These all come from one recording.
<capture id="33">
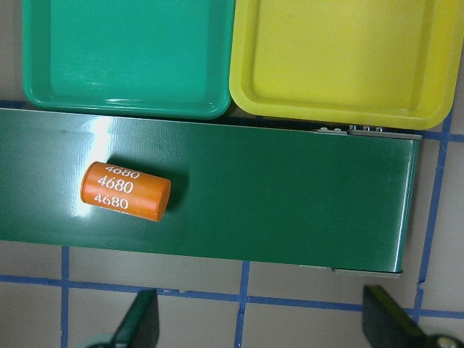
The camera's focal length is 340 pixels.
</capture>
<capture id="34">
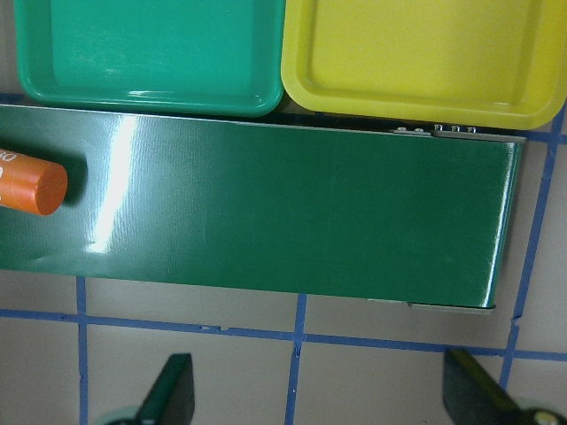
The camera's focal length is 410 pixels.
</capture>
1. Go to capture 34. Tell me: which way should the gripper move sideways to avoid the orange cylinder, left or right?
right
